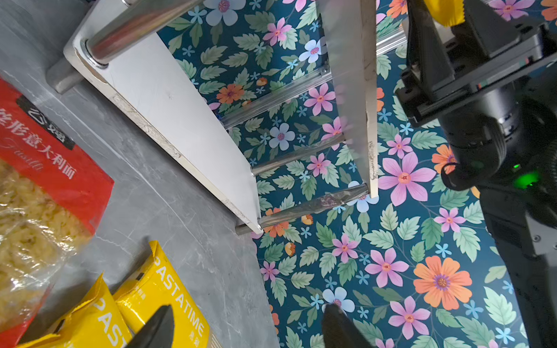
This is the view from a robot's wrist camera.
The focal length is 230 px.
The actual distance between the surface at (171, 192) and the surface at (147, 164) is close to 6 centimetres.
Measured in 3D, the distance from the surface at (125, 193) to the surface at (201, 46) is 39 centimetres.
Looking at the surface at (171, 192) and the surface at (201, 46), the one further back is the surface at (201, 46).
